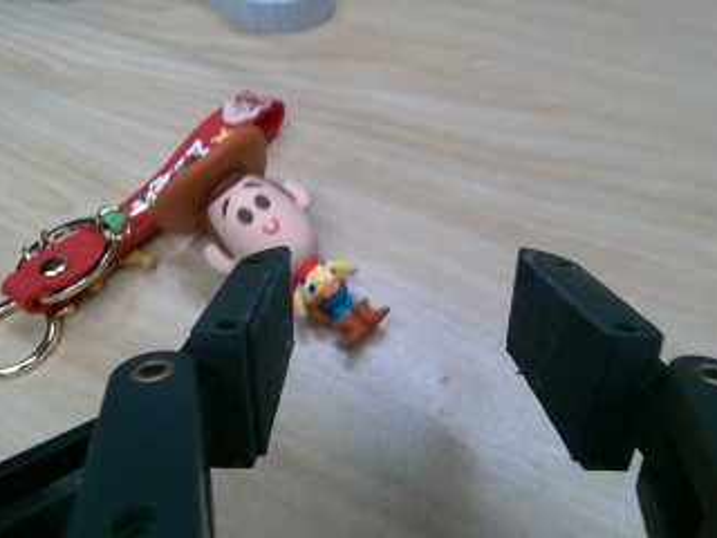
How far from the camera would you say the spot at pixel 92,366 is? 13.1 centimetres.
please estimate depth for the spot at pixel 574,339 7.7 centimetres.
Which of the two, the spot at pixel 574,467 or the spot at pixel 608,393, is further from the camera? The spot at pixel 574,467.
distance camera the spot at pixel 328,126 19.4 centimetres.
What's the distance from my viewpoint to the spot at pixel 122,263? 14.9 centimetres.
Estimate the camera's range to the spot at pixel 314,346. 13.7 centimetres.
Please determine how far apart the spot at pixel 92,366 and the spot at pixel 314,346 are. 6.0 centimetres.
